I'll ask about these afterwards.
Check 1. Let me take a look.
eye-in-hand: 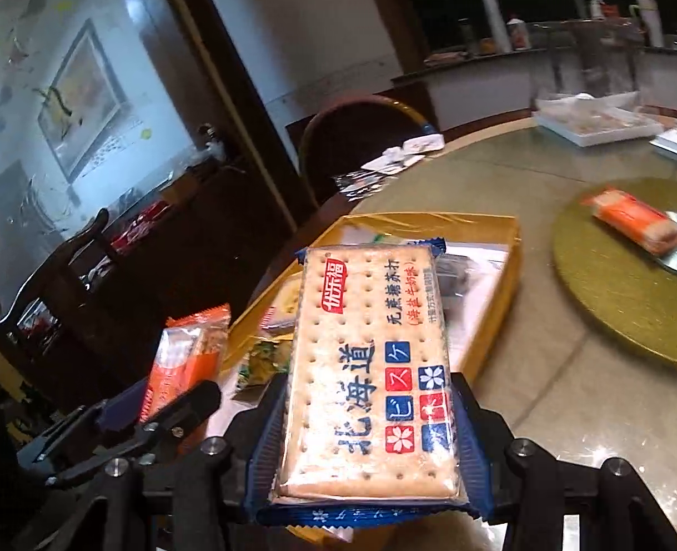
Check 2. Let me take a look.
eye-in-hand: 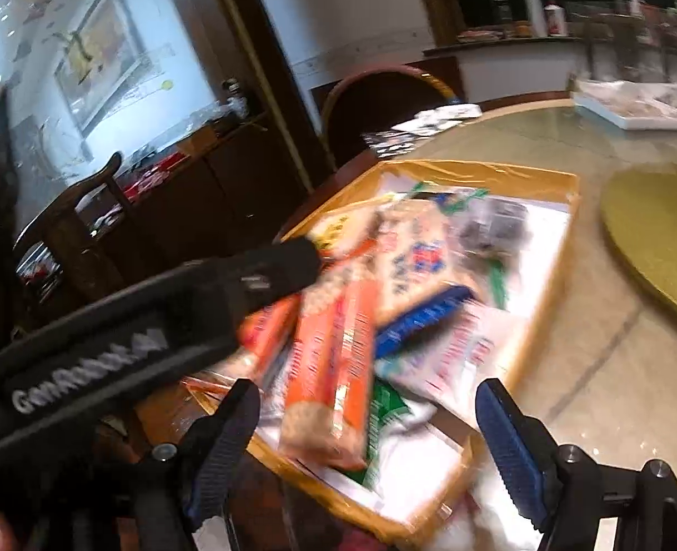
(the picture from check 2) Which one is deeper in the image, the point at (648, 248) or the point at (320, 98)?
the point at (320, 98)
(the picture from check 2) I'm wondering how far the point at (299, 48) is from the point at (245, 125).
0.657 m
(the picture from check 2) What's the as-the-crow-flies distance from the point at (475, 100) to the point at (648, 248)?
1.417 m
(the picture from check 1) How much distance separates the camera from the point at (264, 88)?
1.628 m
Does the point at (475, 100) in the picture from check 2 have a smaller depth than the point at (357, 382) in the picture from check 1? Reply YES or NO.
NO
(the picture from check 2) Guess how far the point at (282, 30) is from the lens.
1.437 m
